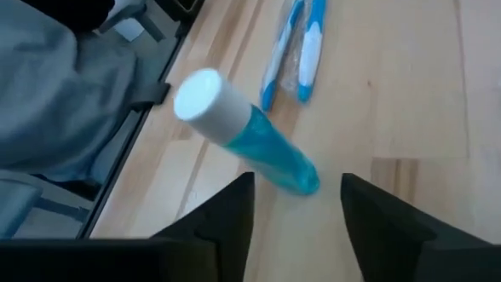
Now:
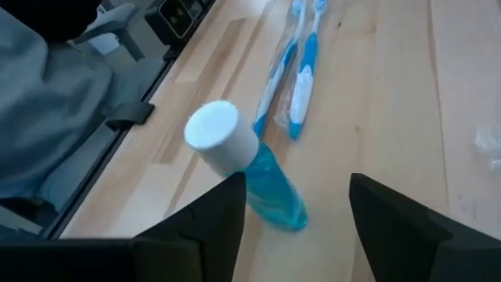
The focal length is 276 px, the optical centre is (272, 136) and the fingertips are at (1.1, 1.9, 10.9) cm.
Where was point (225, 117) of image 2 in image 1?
[208, 88]
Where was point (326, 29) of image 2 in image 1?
out of view
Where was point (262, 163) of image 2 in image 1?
[256, 129]
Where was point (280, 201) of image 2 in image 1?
[285, 167]
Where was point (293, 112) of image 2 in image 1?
[301, 74]
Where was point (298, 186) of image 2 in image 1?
[306, 150]
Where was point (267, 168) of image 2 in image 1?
[262, 134]
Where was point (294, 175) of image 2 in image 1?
[304, 138]
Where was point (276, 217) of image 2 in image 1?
[286, 182]
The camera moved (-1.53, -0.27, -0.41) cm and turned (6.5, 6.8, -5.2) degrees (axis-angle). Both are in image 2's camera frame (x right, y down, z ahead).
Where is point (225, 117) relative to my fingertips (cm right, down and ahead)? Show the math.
Same point in image 1: (208, 88)
Lens distortion: small
Without the rotation = (208, 88) rotated by (-6.5, -6.8, 5.2) degrees = (177, 111)
Disparity in x = 177 - 225 = -48 px
Pixels from centre = 177 - 272 = -95 px
Depth = (focal length * move right - pixels from centre * move ahead) / disparity = (276 * (-1.53) - (-95) * (-0.41)) / (-48) = (-422.28 - 38.95) / (-48) = -461.23 / (-48) = 9.6 cm
Right of the camera = (x - centre x) * depth / focal length = (225 - 272) * 9.6 / 276 = -1.6 cm
Down from the camera = (y - centre y) * depth / focal length = (117 - 136) * 9.6 / 276 = -0.7 cm
From the fingertips = (right, down, depth) - fingertips = (-1.6, -0.7, 9.6) - (1.1, 1.9, 10.9) = (-2.7, -2.6, -1.3) cm
Would the fingertips close on that exact spot? no
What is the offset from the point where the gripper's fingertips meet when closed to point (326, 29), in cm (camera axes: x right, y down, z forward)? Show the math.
Same point in image 1: out of view, so can't triangulate
Depth ≈ 26.6 cm
Right of the camera = (x - centre x) * depth / focal length = (326 - 272) * 26.6 / 276 = 5.2 cm
Down from the camera = (y - centre y) * depth / focal length = (29 - 136) * 26.6 / 276 = -10.3 cm
From the fingertips = (right, down, depth) - fingertips = (5.2, -10.3, 26.6) - (1.1, 1.9, 10.9) = (4.1, -12.2, 15.7) cm
Would the fingertips close on that exact spot? no
